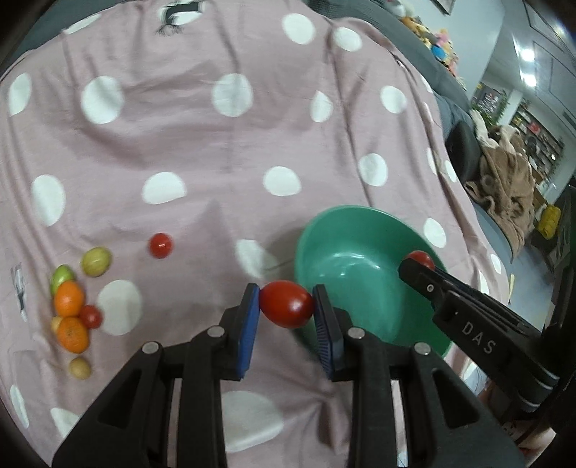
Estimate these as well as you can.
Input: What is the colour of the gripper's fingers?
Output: The gripper's fingers are black.
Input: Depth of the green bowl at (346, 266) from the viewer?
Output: 29.3cm
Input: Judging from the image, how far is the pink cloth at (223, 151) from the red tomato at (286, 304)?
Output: 29.8cm
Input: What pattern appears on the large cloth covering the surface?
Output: The cloth has a pattern of white polka dots.
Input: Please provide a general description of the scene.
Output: A black robotic gripper holds a small, round red item in front of a green bowl on a spotted cloth. Several small, round, fruit-like items in red, orange and green lie on the left side of the cloth. Plants and other household objects are visible in the background at the upper right.
